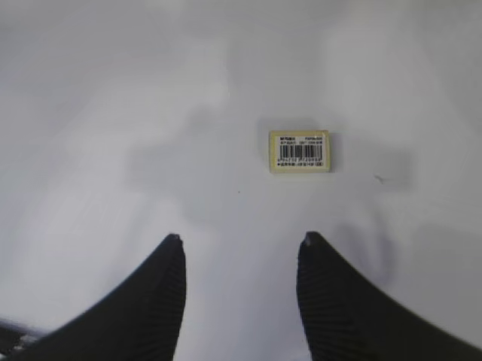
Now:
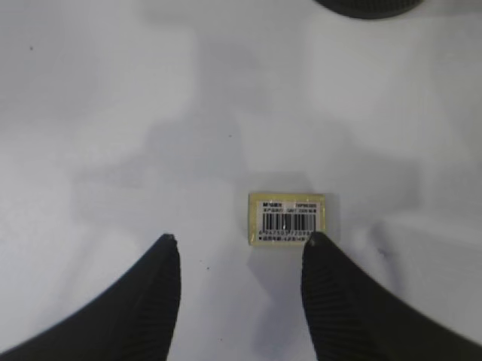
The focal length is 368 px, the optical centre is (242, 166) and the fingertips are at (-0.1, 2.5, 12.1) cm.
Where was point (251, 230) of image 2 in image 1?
[271, 158]
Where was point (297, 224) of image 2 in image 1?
[307, 152]
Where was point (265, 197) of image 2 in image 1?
[282, 133]
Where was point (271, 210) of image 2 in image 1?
[286, 142]
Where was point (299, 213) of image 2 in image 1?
[308, 144]
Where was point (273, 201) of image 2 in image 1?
[287, 136]
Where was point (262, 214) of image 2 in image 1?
[279, 146]
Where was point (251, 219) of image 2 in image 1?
[271, 150]
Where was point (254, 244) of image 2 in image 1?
[274, 169]
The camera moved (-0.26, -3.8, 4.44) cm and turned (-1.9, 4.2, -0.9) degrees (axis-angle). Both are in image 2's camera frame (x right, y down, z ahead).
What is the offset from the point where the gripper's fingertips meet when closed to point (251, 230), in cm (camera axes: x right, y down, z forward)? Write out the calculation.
Same point in image 1: (271, 158)
Lens distortion: small
Without the rotation = (271, 158) rotated by (1.9, -4.2, 0.9) degrees = (244, 146)
Shift in y = 146 - 230 = -84 px
Pixels from centre = 146 - 166 = -20 px
Depth = (focal length * move down - pixels from centre * move ahead) / shift = (368 * (-3.8) - (-20) * 4.44) / (-84) = (-1398.4 - (-88.8)) / (-84) = -1309.6 / (-84) = 15.6 cm
Right of the camera = (x - centre x) * depth / focal length = (251 - 242) * 15.6 / 368 = 0.4 cm
Down from the camera = (y - centre y) * depth / focal length = (230 - 166) * 15.6 / 368 = 2.7 cm
Offset = (right, down, depth) - fingertips = (0.4, 2.7, 15.6) - (-0.1, 2.5, 12.1) = (0.5, 0.2, 3.5) cm
Between the fingers? no
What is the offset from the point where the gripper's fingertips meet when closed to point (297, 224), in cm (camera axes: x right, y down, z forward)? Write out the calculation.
Same point in image 1: (307, 152)
Lens distortion: small
Without the rotation = (307, 152) rotated by (1.9, -4.2, 0.9) degrees = (280, 141)
Shift in y = 141 - 224 = -83 px
Pixels from centre = 141 - 166 = -25 px
Depth = (focal length * move down - pixels from centre * move ahead) / shift = (368 * (-3.8) - (-25) * 4.44) / (-83) = (-1398.4 - (-111)) / (-83) = -1287.4 / (-83) = 15.5 cm
Right of the camera = (x - centre x) * depth / focal length = (297 - 242) * 15.5 / 368 = 2.3 cm
Down from the camera = (y - centre y) * depth / focal length = (224 - 166) * 15.5 / 368 = 2.4 cm
Offset = (right, down, depth) - fingertips = (2.3, 2.4, 15.5) - (-0.1, 2.5, 12.1) = (2.4, -0.1, 3.4) cm
Between the fingers? no
